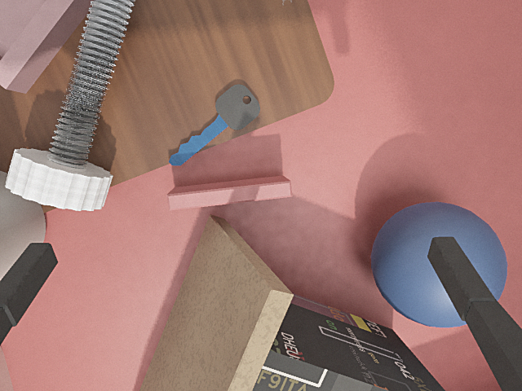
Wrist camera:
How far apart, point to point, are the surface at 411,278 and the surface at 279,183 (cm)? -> 7
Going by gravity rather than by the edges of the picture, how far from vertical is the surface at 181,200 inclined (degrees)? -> 90
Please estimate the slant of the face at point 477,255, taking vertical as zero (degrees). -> 67
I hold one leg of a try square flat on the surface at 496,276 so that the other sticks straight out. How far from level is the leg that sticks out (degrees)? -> 66
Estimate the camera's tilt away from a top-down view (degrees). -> 10
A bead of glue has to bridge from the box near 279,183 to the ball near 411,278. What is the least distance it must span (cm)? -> 5
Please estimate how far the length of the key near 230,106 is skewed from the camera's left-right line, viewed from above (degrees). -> 39
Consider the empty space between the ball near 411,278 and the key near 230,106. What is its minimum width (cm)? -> 8
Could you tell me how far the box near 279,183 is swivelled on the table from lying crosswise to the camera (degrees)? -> 6
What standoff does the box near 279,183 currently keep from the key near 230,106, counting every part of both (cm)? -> 1
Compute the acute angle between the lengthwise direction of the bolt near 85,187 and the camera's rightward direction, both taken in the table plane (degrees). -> 71
